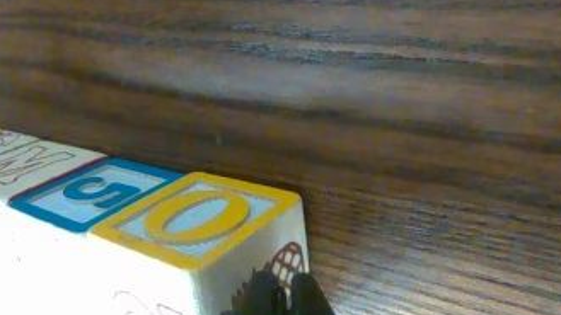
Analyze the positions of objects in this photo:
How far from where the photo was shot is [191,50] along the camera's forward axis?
11.6cm

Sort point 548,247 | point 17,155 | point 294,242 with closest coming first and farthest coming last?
1. point 548,247
2. point 294,242
3. point 17,155

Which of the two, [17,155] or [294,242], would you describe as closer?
[294,242]

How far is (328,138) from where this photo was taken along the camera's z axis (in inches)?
4.09

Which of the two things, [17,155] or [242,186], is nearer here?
[242,186]

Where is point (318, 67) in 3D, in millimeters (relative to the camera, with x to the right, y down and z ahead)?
(7, -16, 99)

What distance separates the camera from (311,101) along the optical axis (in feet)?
0.338

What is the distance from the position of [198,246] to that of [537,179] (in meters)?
0.056

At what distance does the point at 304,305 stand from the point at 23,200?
0.075 meters

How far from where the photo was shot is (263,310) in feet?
0.261

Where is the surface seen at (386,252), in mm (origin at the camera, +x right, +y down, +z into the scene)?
(20, 18, 106)

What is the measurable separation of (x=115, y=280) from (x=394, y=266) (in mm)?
52

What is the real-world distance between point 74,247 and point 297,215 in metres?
0.044

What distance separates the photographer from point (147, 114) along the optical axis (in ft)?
0.431

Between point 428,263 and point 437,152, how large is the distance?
0.071 ft

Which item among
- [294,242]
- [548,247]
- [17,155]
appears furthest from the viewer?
[17,155]

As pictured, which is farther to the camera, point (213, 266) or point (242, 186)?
point (242, 186)

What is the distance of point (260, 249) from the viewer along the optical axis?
102mm

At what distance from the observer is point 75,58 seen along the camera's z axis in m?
0.141

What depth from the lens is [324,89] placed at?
0.100 metres

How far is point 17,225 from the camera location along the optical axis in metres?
0.122

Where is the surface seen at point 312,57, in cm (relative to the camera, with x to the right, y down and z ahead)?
(0.6, -1.8, 9.9)
